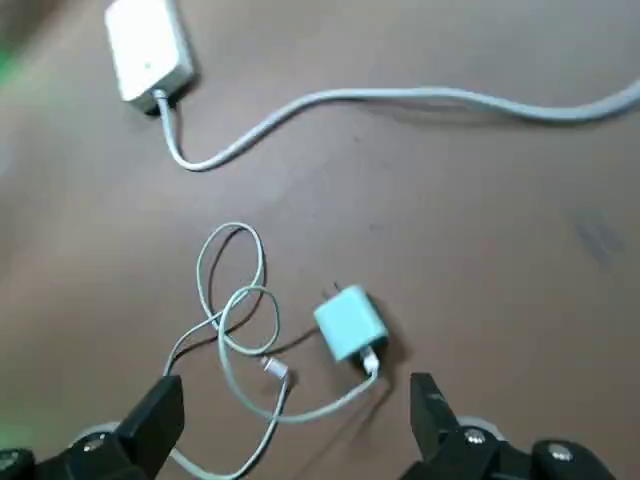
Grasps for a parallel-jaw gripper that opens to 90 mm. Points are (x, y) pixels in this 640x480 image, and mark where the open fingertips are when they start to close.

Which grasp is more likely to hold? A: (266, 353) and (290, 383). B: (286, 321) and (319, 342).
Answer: A

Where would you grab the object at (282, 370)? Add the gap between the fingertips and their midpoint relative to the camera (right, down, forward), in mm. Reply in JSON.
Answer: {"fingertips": [[268, 381], [291, 352]], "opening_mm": 32, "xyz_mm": [-34, 105, 321]}

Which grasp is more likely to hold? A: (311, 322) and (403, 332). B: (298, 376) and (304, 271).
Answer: A

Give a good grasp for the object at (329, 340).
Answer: [[334, 291], [377, 398]]

